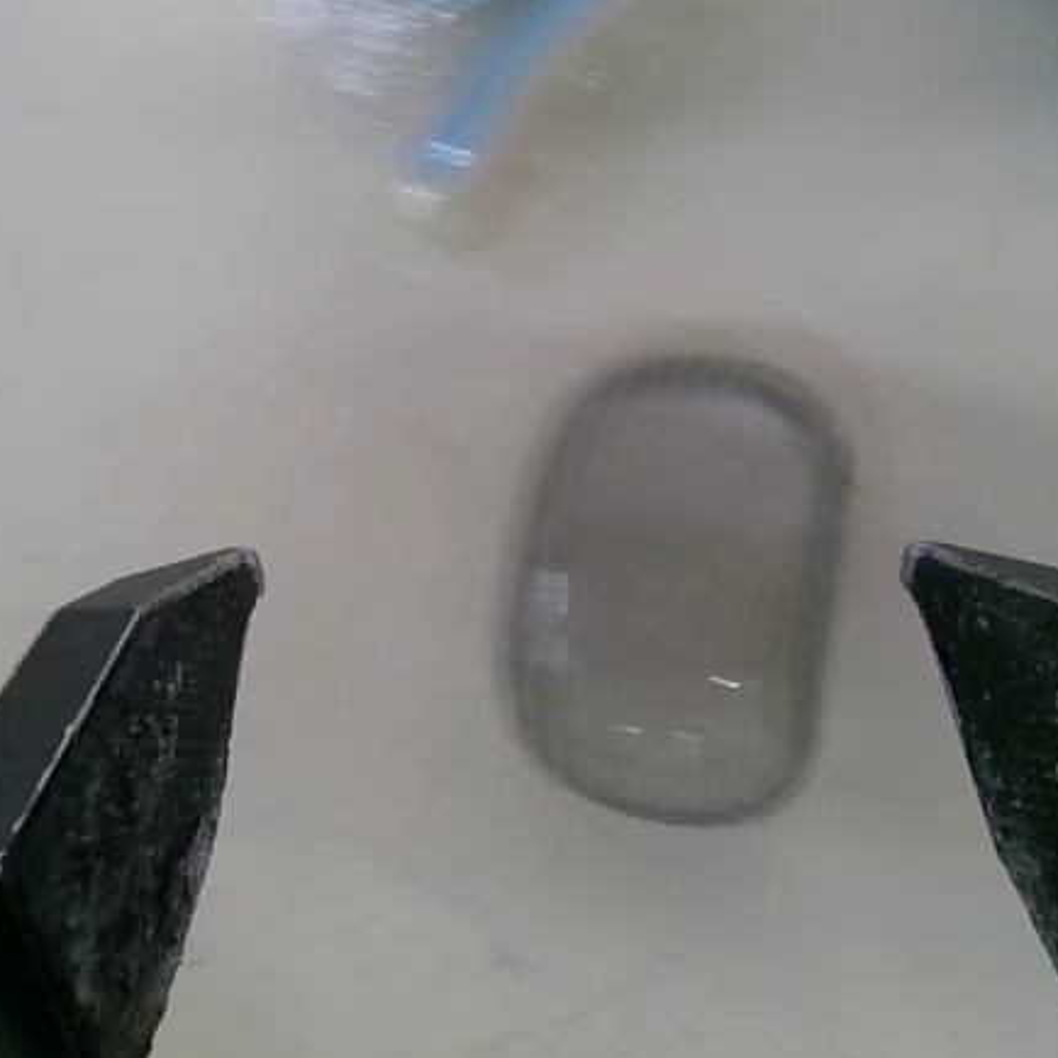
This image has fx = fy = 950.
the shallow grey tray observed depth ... 14 centimeters.
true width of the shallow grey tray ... 5 centimeters.
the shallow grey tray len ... 7 centimeters.
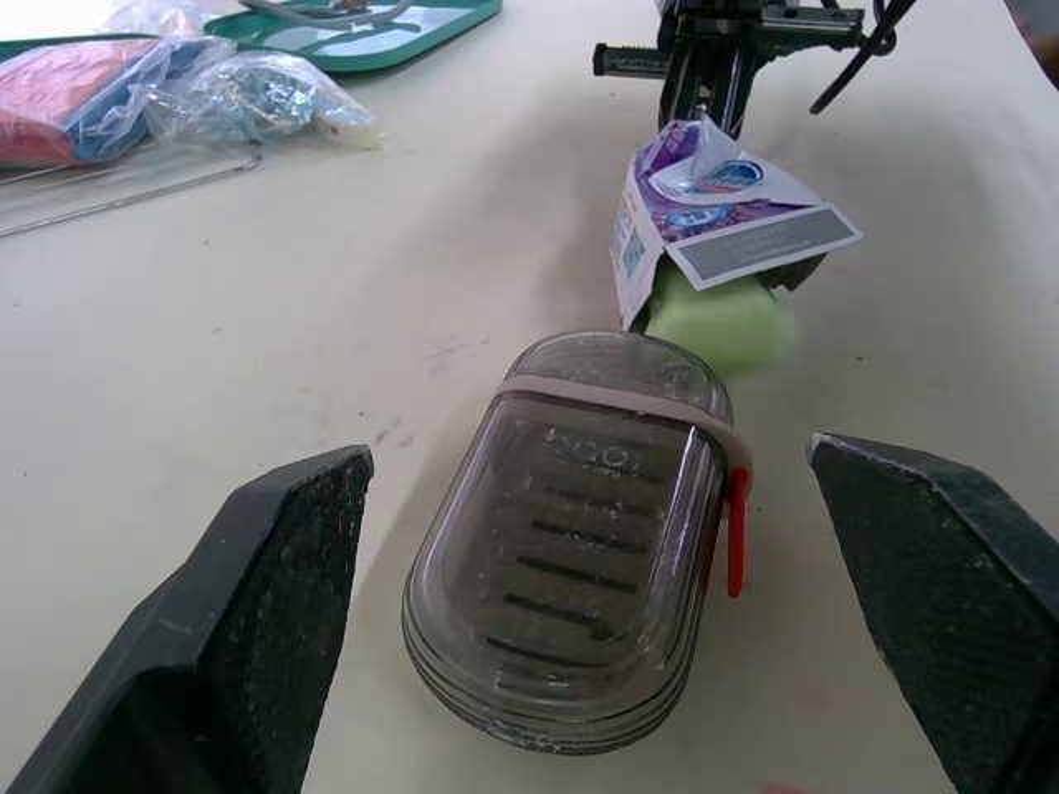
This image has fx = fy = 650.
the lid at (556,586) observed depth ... 14 centimeters.
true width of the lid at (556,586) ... 6 centimeters.
